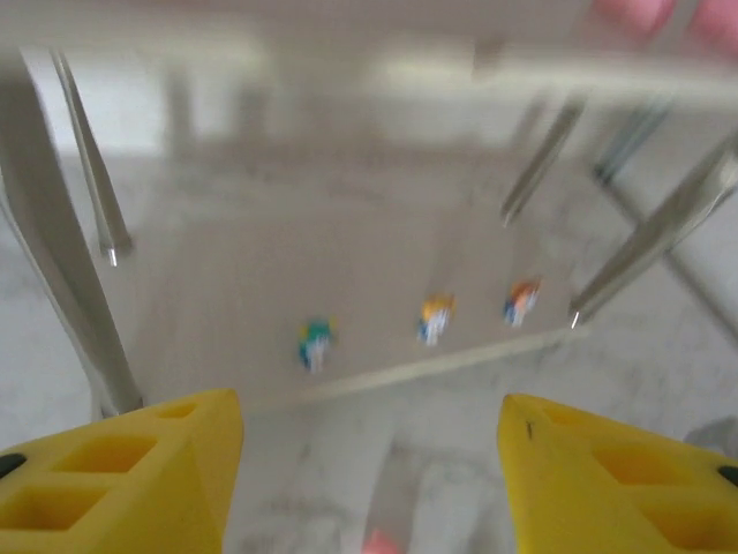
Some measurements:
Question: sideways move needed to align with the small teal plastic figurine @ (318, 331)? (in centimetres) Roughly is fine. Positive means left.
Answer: 4

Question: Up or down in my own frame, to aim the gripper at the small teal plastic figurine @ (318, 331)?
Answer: down

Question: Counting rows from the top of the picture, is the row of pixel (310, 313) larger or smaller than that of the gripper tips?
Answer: Smaller.

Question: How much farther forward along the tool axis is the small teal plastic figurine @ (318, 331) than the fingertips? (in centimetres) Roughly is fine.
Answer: 22

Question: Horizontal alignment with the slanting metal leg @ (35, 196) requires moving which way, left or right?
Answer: left

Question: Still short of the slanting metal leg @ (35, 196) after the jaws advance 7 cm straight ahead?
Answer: Yes.

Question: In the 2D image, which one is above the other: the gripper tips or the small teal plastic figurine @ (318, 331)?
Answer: The small teal plastic figurine @ (318, 331).

